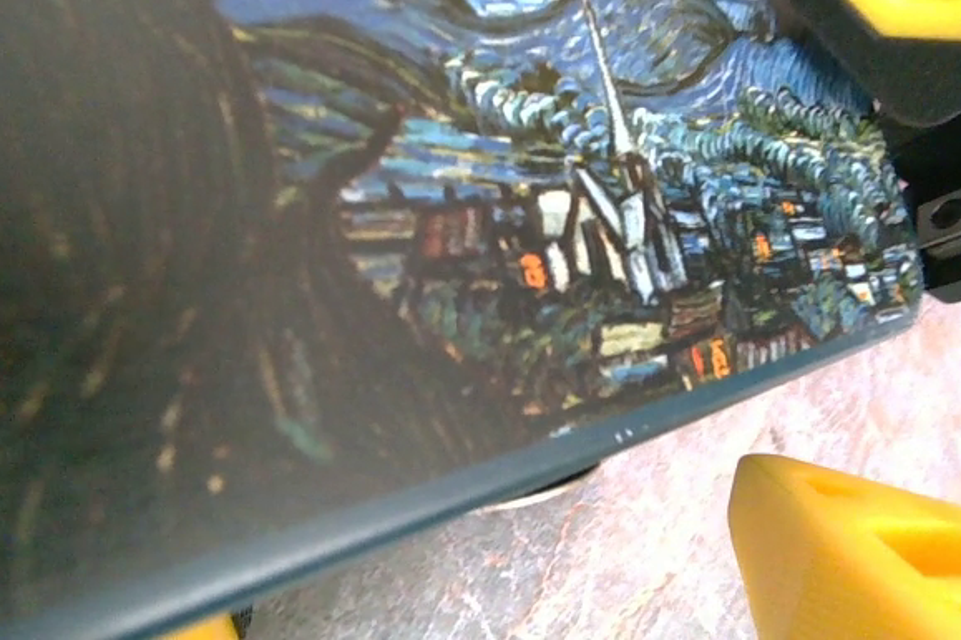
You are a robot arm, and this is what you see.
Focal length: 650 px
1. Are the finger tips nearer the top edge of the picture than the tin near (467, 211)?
No.
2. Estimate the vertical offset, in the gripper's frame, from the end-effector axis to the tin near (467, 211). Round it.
Around 2 in up, I think.
